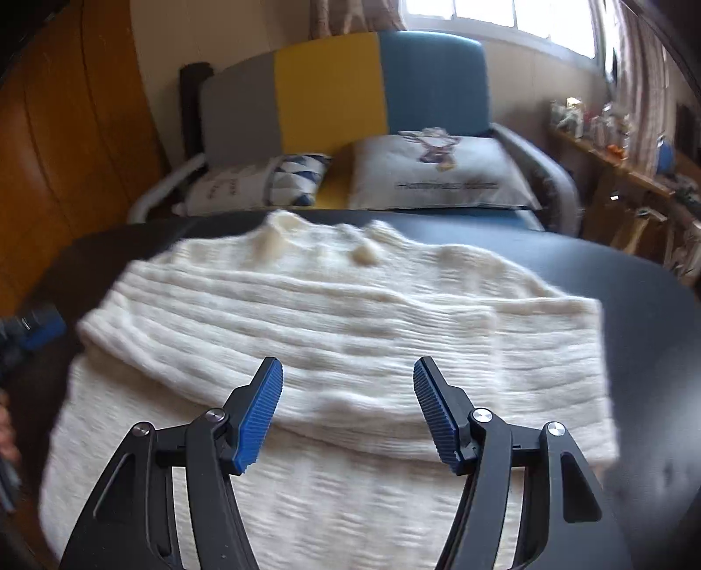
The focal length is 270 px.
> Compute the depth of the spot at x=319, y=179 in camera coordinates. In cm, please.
Approx. 75.4 centimeters.
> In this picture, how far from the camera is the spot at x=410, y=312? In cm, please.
Approx. 15.9 centimeters.
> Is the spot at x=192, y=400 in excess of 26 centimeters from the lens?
No.
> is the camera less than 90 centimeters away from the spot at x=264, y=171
Yes.
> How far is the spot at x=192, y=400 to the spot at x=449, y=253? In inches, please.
Approx. 8.8 inches.
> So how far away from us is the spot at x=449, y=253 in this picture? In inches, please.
Approx. 8.3 inches.
